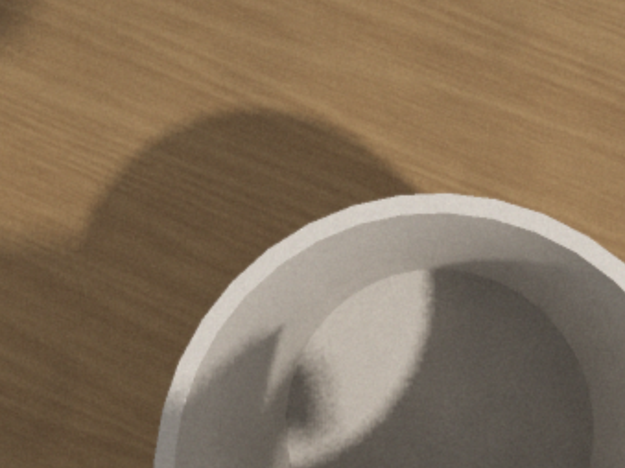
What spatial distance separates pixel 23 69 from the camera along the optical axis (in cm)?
27.7

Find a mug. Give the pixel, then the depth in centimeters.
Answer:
(450, 426), 24.6 centimeters

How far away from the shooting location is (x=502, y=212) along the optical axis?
0.474 feet

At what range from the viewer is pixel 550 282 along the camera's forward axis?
7.49 inches

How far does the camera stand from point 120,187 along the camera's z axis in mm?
269

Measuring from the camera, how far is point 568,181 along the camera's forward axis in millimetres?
253

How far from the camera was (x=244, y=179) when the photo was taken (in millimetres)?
265

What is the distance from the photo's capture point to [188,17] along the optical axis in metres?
0.27
